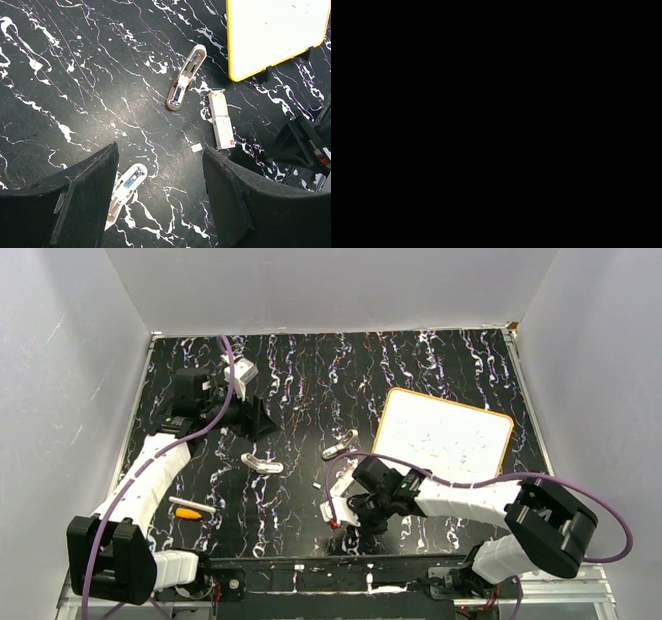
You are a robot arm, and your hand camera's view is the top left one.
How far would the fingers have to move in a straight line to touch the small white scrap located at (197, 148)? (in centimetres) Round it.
21 centimetres
